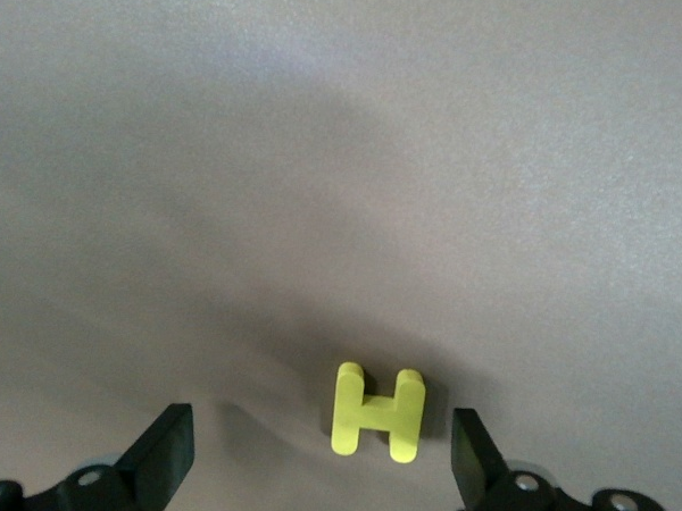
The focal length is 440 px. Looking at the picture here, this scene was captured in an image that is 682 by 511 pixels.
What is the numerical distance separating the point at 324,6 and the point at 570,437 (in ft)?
0.520

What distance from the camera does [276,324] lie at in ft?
0.488

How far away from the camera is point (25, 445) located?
171 millimetres

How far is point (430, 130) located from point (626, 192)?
6.1 centimetres

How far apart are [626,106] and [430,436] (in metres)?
0.121

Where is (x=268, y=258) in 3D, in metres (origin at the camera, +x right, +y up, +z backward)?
(-0.023, -0.001, -0.144)

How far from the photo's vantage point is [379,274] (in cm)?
14.1

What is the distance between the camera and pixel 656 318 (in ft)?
0.442

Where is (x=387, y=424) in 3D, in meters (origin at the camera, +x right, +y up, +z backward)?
(0.015, -0.055, -0.143)

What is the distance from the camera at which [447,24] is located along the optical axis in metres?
0.123

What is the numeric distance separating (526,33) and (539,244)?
0.061 meters

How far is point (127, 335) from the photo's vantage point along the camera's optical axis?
0.156 meters

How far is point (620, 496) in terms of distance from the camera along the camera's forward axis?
3.70 inches

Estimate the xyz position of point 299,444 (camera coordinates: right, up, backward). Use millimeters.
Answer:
(-15, -69, -158)

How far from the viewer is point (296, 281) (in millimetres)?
145

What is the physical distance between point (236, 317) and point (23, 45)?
4.19 inches

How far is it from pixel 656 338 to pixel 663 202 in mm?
43

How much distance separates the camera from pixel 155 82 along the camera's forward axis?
0.446 ft

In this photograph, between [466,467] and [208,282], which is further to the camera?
[208,282]
